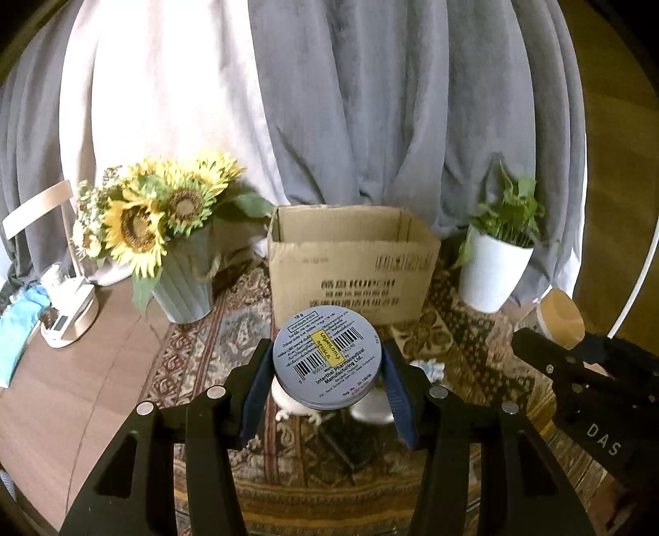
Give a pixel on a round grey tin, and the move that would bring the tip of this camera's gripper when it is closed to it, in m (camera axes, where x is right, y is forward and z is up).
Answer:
[326, 357], offset (0.000, -0.031, 0.003)

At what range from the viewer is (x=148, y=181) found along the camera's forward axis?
0.23 m

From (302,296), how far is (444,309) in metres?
0.27

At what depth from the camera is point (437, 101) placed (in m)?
0.31

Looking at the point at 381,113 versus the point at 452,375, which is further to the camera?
the point at 381,113

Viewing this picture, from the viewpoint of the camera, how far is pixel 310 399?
0.09m

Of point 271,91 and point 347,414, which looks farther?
point 271,91

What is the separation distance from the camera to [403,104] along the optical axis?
353mm

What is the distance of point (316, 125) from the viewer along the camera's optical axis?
13.88 inches

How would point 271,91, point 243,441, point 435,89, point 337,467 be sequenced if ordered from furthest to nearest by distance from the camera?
1. point 271,91
2. point 435,89
3. point 337,467
4. point 243,441

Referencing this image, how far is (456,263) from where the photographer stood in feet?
1.26

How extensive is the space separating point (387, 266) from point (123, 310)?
501 millimetres

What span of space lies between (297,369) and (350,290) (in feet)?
0.82

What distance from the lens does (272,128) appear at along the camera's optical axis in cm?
42.2

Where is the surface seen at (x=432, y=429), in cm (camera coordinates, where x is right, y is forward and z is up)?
(3.2, 6.2, -4.5)

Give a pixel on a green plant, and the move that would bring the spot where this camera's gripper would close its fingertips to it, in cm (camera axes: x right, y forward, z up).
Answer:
[494, 268], offset (29.0, 23.6, 5.4)

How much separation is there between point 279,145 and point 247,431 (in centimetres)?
49.6

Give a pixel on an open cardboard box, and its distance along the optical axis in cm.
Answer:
(350,264), 31.7 cm

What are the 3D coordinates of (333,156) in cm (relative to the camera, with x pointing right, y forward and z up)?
(1.2, 38.7, 20.6)

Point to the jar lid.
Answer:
(562, 320)

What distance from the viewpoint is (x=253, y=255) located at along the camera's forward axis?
1.737ft
